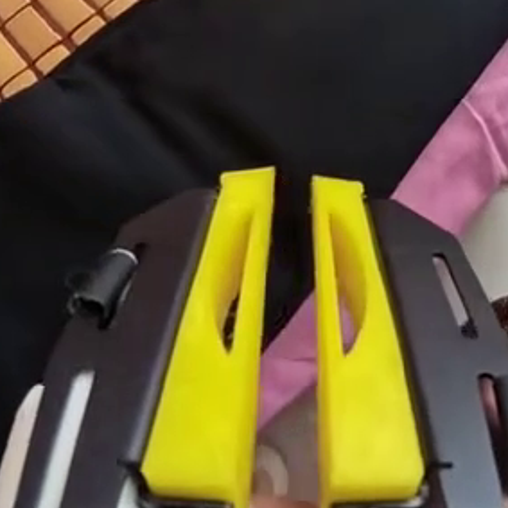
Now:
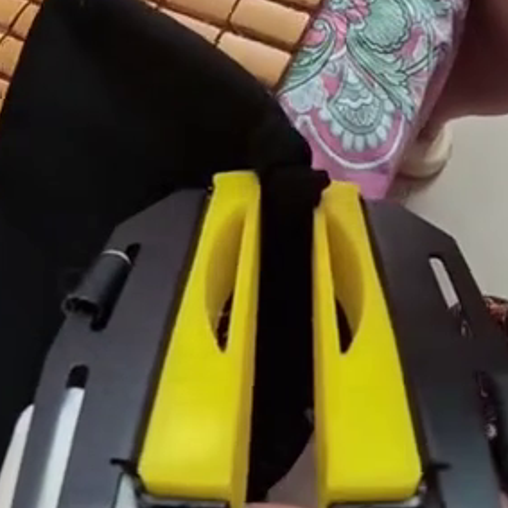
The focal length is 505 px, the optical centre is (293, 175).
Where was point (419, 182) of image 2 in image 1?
out of view
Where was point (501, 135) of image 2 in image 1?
out of view
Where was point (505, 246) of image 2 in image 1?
out of view
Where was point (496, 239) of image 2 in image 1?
out of view
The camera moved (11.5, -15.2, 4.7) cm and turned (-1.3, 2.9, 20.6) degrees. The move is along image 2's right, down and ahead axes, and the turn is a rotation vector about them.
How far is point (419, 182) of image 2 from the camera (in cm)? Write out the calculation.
Same point in image 1: out of view, so can't triangulate
Depth: about 84.6 cm
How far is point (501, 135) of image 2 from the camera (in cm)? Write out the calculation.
Same point in image 1: out of view, so can't triangulate
Depth: about 86.0 cm
